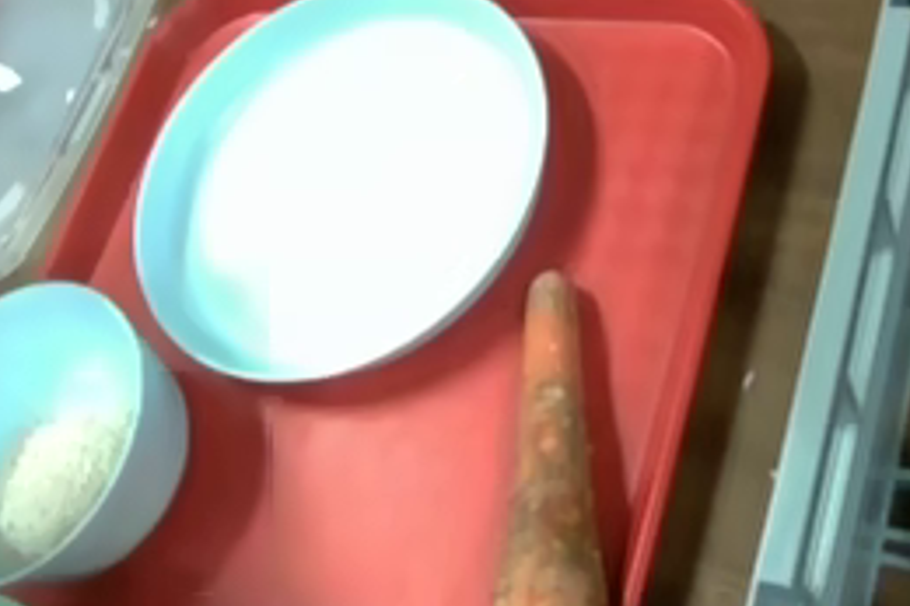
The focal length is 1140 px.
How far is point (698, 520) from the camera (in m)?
0.372
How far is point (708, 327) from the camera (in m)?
0.397
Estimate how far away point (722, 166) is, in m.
0.416
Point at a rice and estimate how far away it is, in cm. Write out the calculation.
Location: (50, 488)
Edge pixels: (3, 542), (108, 410)
Size in the image = sqrt((108 - 3)**2 + (542 - 410)**2) = 169 px
True size ~ 6.4 cm
Distance from the camera = focal length * true size / size in the image = 1140 * 6.4 / 169 = 43.2 cm
